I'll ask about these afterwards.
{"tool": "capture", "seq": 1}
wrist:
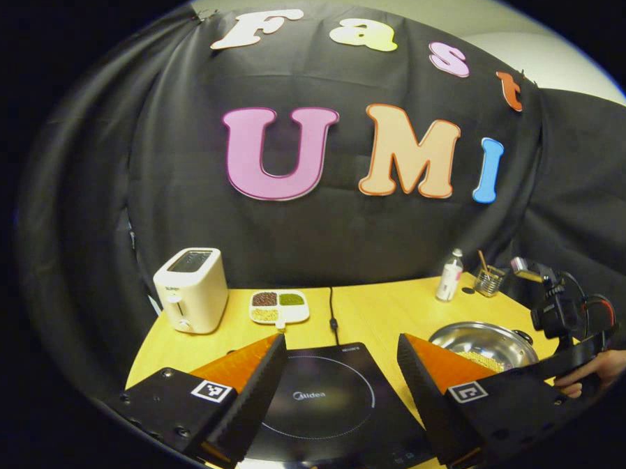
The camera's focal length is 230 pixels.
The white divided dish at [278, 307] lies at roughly 55.8 cm from the camera.
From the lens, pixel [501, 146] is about 53.8 cm away.
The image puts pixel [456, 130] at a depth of 51.4 cm.
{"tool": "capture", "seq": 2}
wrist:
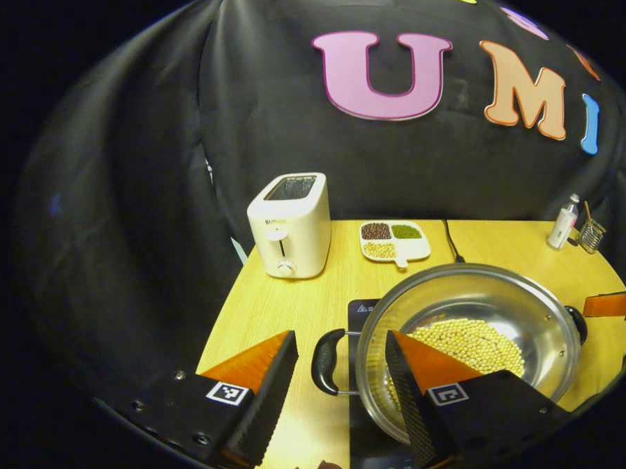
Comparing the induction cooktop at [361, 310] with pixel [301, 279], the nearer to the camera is the induction cooktop at [361, 310].
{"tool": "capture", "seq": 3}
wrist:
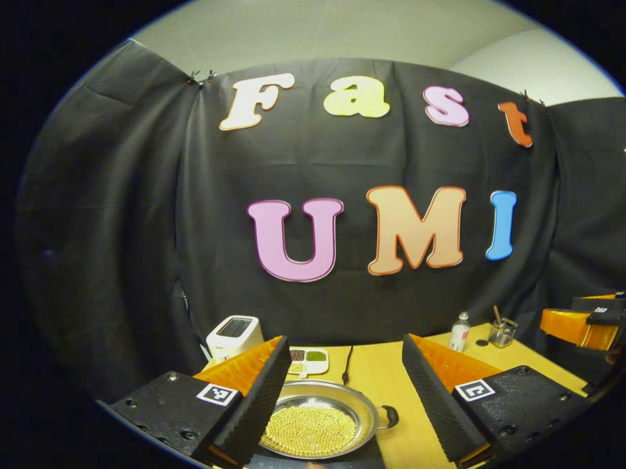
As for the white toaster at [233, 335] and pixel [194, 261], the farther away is pixel [194, 261].
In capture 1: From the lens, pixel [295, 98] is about 49.0 cm away.
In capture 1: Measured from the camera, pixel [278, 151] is 54.6 cm away.
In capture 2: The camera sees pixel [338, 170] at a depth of 54.7 cm.
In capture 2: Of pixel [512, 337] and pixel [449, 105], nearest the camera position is pixel [512, 337].
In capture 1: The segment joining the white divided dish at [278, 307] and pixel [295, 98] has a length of 63.4 cm.
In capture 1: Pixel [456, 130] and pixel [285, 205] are 59.3 cm apart.
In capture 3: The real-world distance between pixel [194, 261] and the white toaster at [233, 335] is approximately 35.6 cm.
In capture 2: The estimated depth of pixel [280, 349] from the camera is 11.1 cm.
